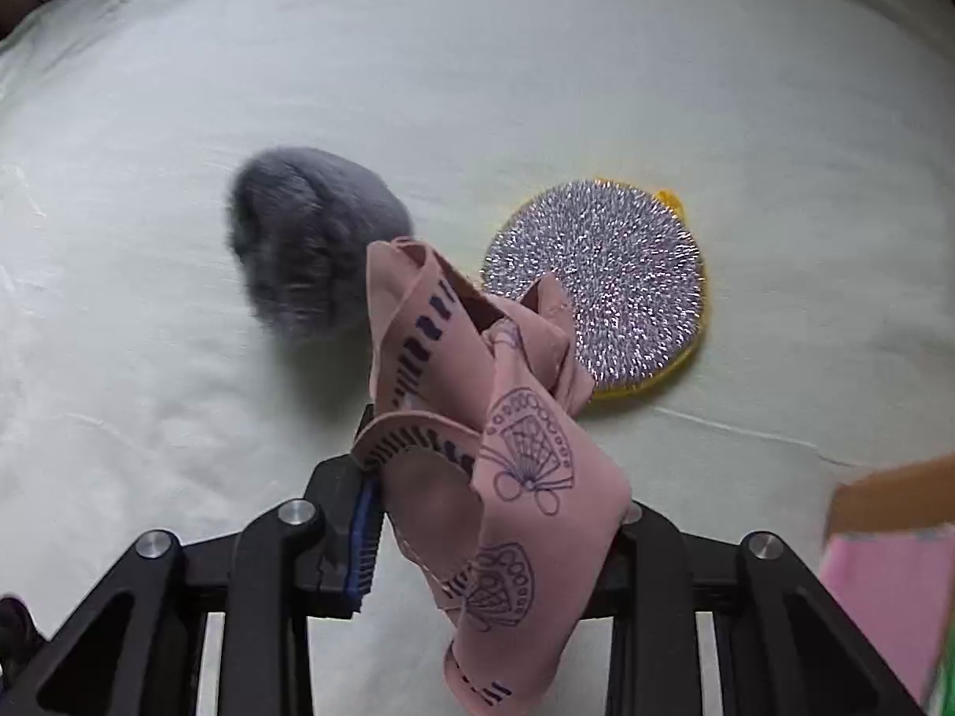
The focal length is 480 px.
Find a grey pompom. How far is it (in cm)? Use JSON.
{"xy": [313, 258], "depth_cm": 17.4}
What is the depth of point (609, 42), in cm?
25.8
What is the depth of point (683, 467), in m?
0.166
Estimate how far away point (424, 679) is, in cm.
14.7
